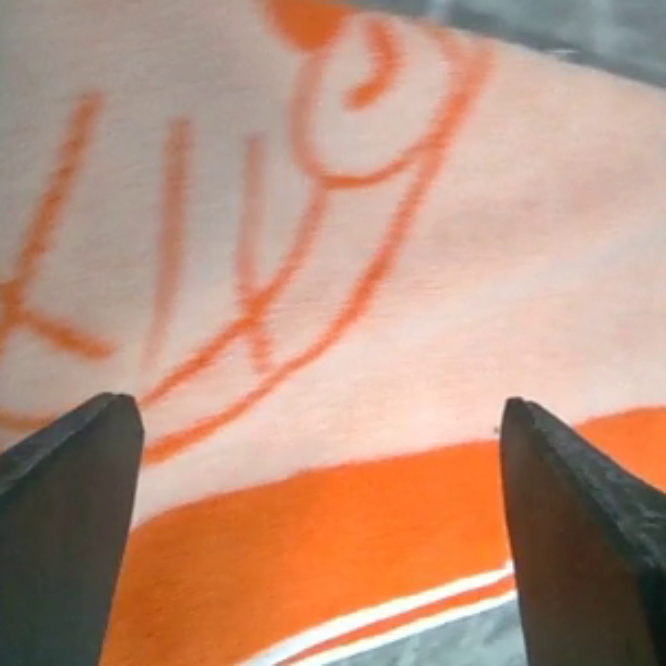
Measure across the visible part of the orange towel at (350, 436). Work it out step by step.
Real size ≈ 19.1 cm
Edges: (305, 665), (433, 25)
Apparent size = √((433 − 305)² + (665 − 25)²) = 653 px
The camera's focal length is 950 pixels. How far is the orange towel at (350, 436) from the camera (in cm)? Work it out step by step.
Distance = focal length × real size ÷ apparent size = 950 × 19.1 ÷ 653 = 27.8 cm
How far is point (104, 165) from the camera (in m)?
0.208
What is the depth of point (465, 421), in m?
0.304
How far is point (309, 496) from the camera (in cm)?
26.6
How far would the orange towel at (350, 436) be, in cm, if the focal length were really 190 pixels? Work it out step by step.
Distance = focal length × real size ÷ apparent size = 190 × 19.1 ÷ 653 = 5.6 cm
